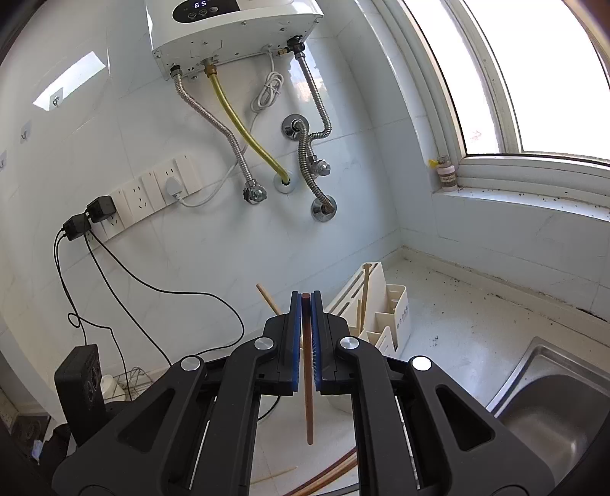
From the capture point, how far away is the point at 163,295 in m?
0.476

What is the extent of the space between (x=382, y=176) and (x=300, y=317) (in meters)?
0.596

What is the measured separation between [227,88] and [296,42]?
194 mm

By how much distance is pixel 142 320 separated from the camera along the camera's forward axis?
0.465 meters

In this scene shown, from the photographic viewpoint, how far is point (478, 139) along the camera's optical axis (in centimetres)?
38.6

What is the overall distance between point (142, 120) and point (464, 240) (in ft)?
2.551

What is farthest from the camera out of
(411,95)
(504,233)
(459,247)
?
(459,247)

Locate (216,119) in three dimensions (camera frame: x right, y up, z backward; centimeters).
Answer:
(-17.5, 24.4, -40.1)

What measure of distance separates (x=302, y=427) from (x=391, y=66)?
748mm

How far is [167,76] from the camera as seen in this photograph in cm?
33.2

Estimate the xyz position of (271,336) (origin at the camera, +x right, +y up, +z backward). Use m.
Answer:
(-0.012, -0.037, -0.085)

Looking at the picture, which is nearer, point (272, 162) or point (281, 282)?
point (272, 162)

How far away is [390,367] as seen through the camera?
0.071m

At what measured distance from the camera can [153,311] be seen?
473 mm

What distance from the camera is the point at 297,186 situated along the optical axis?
0.534m

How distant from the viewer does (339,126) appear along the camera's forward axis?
537mm

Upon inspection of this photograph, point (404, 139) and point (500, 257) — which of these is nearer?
point (500, 257)
